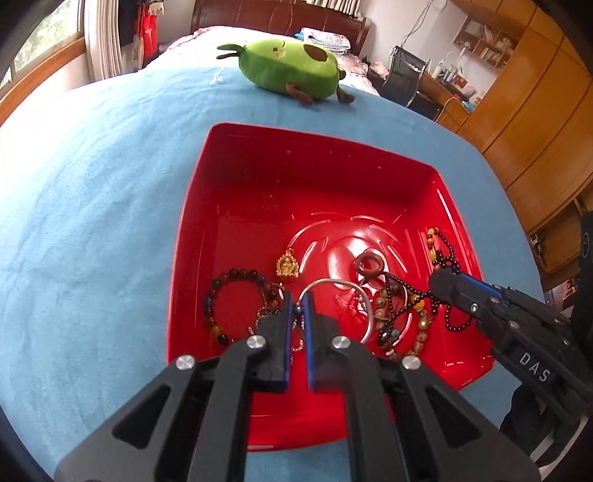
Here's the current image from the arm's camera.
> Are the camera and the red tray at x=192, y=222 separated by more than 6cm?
yes
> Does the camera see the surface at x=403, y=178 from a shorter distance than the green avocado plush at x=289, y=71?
yes
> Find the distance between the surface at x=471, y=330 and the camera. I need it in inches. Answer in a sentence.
Along the camera's viewing axis, the surface at x=471, y=330 is 6.4in out.
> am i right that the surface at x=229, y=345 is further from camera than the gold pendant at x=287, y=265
no
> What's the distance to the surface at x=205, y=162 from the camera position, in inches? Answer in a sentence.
Relative to the camera, the surface at x=205, y=162 sits at a depth of 6.4in.
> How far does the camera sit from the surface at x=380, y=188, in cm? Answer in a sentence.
Looking through the camera, the surface at x=380, y=188 is about 25.5cm away.
